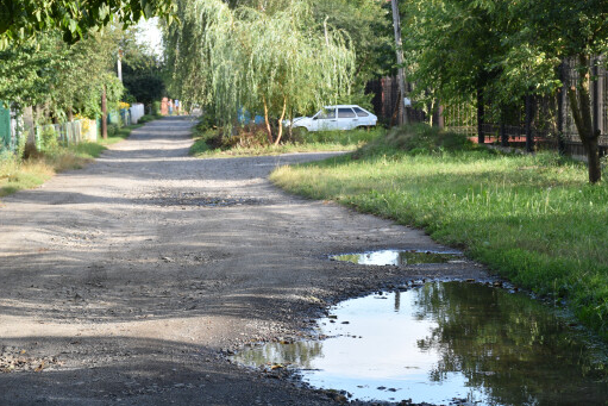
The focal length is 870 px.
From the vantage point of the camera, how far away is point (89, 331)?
7088mm

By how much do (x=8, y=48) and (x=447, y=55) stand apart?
10.8 metres

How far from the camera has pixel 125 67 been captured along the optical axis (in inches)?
3088

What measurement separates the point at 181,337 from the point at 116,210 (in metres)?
10.4

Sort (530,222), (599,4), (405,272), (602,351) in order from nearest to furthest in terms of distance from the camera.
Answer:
1. (602,351)
2. (405,272)
3. (530,222)
4. (599,4)

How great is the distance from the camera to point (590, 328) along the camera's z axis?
7.27 m

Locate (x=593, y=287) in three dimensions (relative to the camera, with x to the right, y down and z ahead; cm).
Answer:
(260, 76, 800)

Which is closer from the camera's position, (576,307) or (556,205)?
(576,307)

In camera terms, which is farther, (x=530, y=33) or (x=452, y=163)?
(x=452, y=163)

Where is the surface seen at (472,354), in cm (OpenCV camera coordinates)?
(128, 114, 664)

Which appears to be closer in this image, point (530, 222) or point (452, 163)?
point (530, 222)

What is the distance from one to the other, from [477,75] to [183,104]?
1860cm

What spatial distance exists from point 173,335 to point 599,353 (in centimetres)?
325

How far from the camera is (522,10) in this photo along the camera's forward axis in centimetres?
1511

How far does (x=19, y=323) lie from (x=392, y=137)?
69.2 feet

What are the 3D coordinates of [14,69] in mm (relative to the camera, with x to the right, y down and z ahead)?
(-6431, -2968, 19254)

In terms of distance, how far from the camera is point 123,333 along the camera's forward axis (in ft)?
22.8

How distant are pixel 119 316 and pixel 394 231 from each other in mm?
5910

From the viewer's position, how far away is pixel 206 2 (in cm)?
3448

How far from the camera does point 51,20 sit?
873 cm

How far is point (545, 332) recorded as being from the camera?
723cm

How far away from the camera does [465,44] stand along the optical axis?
72.9 ft

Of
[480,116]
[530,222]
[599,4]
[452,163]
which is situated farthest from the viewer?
[480,116]
